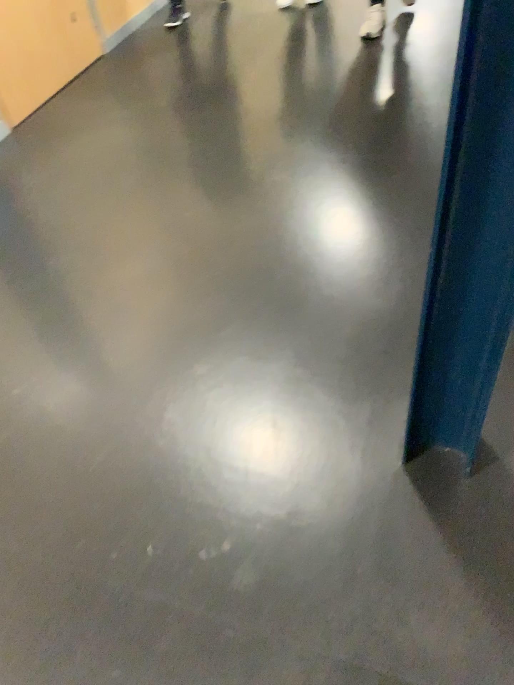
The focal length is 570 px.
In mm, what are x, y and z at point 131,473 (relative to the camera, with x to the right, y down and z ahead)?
(-325, 361, 1481)

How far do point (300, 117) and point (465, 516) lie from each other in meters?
2.10

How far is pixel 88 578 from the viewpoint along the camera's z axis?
1306 mm

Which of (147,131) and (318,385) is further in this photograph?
(147,131)

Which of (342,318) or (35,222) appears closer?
(342,318)

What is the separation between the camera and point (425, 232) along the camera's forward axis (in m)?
2.06

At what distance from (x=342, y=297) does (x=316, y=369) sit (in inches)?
12.6

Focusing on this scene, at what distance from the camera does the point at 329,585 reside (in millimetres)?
1234

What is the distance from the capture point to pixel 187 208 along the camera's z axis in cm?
232

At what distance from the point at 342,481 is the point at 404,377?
1.25ft

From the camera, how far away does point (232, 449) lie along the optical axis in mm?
1502

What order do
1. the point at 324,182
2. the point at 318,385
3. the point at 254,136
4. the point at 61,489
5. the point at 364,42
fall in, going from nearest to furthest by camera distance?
the point at 61,489
the point at 318,385
the point at 324,182
the point at 254,136
the point at 364,42

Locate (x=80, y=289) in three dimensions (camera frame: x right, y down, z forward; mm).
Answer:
(-630, -166, 2039)

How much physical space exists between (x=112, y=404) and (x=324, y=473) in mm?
646

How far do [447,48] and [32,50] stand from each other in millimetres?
2289

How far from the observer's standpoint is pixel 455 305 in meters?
1.07

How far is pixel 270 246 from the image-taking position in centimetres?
209

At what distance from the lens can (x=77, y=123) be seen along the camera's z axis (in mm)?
3006

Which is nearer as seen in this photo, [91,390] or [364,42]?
[91,390]

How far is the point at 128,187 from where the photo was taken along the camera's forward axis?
2.49m

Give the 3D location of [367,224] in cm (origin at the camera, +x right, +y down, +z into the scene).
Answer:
(41, -41, 212)

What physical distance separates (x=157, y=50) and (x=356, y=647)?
11.7 ft

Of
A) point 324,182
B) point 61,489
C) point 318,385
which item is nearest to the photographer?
point 61,489
